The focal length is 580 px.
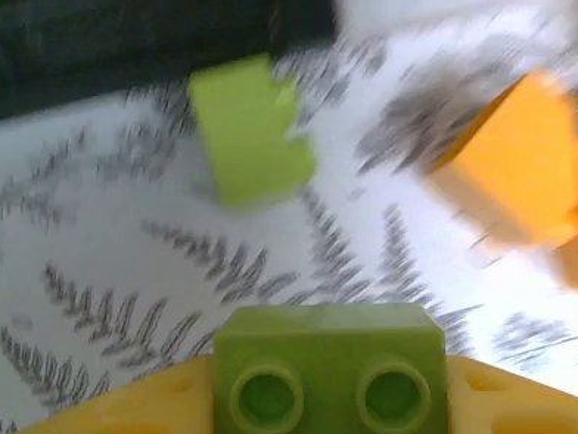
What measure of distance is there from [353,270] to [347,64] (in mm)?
60

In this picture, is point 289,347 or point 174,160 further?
point 174,160

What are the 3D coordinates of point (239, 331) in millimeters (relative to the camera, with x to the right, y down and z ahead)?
(-7, 15, 80)

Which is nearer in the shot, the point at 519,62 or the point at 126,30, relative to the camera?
the point at 126,30

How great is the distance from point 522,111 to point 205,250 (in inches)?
3.57

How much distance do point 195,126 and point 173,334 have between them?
58 mm

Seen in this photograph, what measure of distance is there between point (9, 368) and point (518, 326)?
13.9 cm

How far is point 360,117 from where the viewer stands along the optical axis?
16.5cm

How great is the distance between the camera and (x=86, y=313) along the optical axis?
16.0cm

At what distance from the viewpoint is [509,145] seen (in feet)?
0.437

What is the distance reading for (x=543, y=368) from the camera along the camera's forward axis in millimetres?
160

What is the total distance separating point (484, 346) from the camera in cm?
16.0

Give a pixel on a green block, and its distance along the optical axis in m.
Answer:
(329, 386), 0.077 m

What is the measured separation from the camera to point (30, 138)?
0.537 ft

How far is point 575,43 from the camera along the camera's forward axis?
0.167m

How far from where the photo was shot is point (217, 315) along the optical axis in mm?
161

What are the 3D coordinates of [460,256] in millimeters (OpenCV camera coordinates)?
(49, 11, 162)

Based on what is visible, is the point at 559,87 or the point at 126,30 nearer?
the point at 126,30
